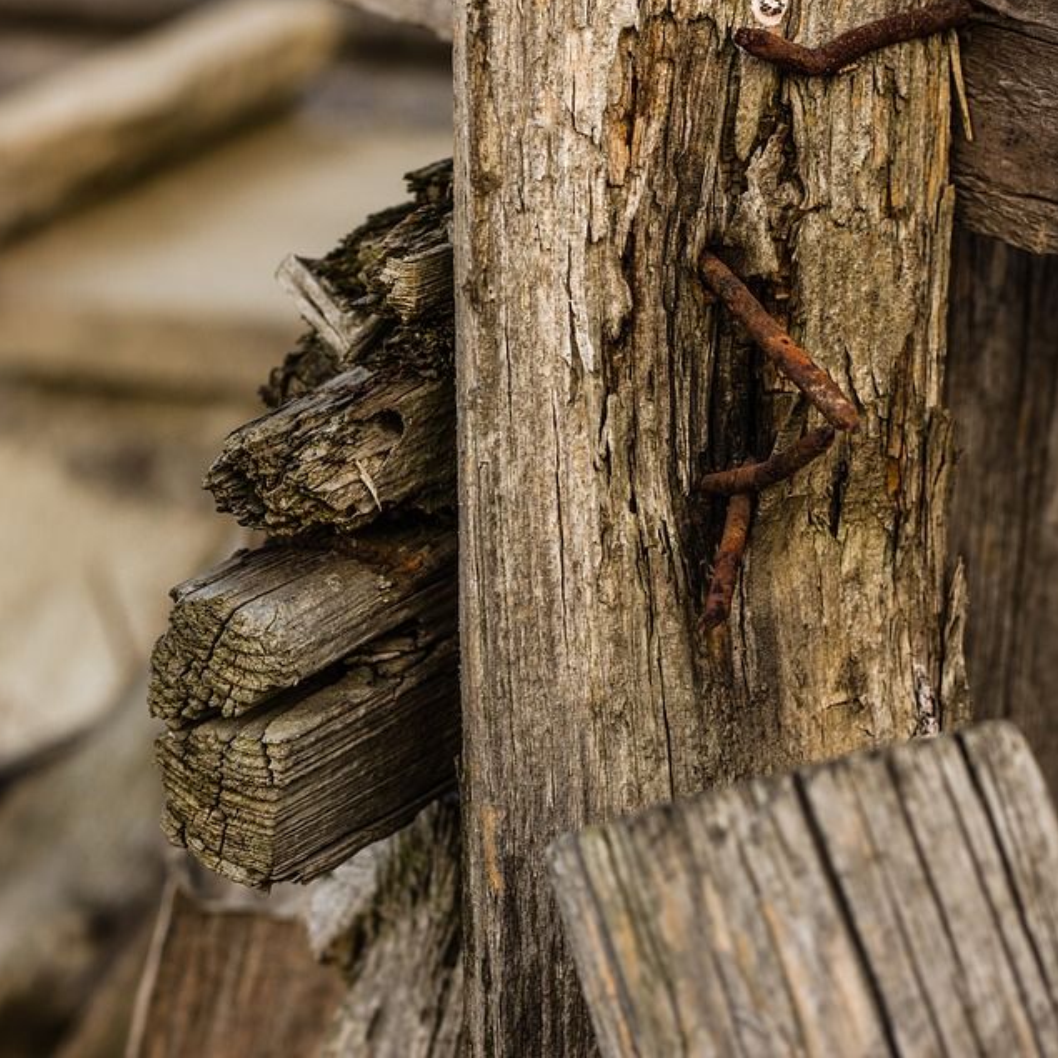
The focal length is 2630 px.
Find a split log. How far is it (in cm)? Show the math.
Position in the image: (292, 615)
Edge pixels: (152, 682), (455, 538)
Size in the image = √((455 - 152)² + (682 - 538)²) = 335 px
True size ≈ 7.9 cm
Depth = focal length · true size / size in the image = 2630 · 7.9 / 335 = 62.0 cm
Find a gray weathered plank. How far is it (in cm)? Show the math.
Position in the image: (320, 762)
Edge pixels: (180, 845), (454, 682)
Size in the image = √((454 - 180)² + (845 - 682)²) = 319 px
True size ≈ 7.6 cm
Depth = focal length · true size / size in the image = 2630 · 7.6 / 319 = 62.7 cm
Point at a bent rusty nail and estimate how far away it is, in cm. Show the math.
Position in the image: (778, 344)
Edge pixels: (702, 252), (855, 427)
Size in the image = √((855 - 702)² + (427 - 252)²) = 232 px
True size ≈ 5.1 cm
Depth = focal length · true size / size in the image = 2630 · 5.1 / 232 = 57.8 cm
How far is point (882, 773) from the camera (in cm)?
52.1
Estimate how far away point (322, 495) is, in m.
0.604
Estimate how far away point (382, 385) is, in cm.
62.1
